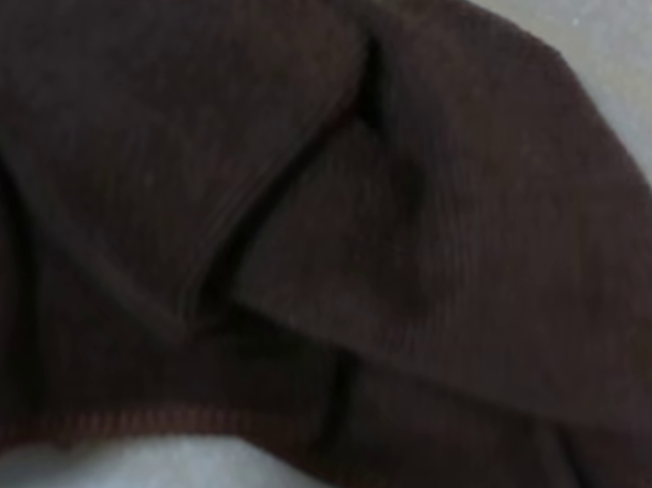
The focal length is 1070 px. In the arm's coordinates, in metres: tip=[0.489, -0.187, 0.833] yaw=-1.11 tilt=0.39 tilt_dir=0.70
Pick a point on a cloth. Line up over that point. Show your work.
Cloth: at (187, 155)
Where the gripper would land: (327, 294)
Offset right in the picture ≈ -0.021 m
Offset up in the picture ≈ 0.021 m
Picture right, in the arm's axes = (cos(yaw), sin(yaw)) = (cos(-1.11), sin(-1.11)) = (0.445, -0.896)
Picture up, in the arm's axes = (-sin(yaw), cos(yaw)) = (0.896, 0.445)
Move = offset right × picture right + offset up × picture up = -0.021 × (0.445, -0.896) + 0.021 × (0.896, 0.445) = (0.009, 0.028) m
Goal = tip + move = (0.489, -0.187) + (0.009, 0.028) = (0.498, -0.159) m
Distance to move = √(0.009² + 0.028²) = 0.029 m
Lined up before moving (within 0.02 m)? 0.029 ≥ 0.02, so no
